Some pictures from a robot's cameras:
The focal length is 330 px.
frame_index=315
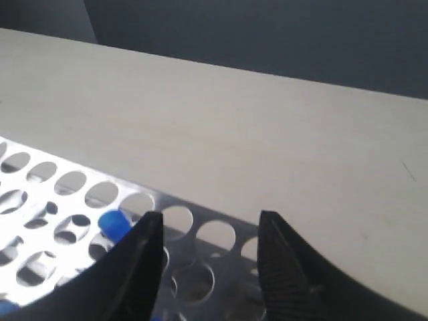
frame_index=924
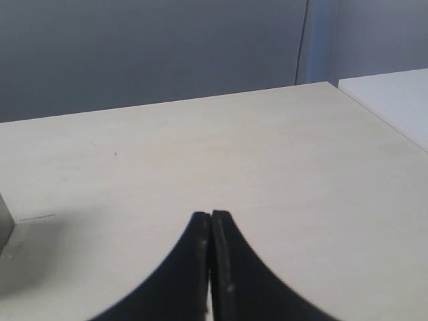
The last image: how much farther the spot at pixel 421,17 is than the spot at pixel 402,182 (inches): 12.3
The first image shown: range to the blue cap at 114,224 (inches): 5.6
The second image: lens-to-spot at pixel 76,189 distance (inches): 17.5
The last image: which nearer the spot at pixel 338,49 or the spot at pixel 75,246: spot at pixel 75,246
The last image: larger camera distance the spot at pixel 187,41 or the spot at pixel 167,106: spot at pixel 187,41
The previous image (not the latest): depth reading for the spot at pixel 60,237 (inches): 7.3
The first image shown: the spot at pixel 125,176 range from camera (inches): 13.1
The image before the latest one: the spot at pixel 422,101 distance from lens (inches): 15.4
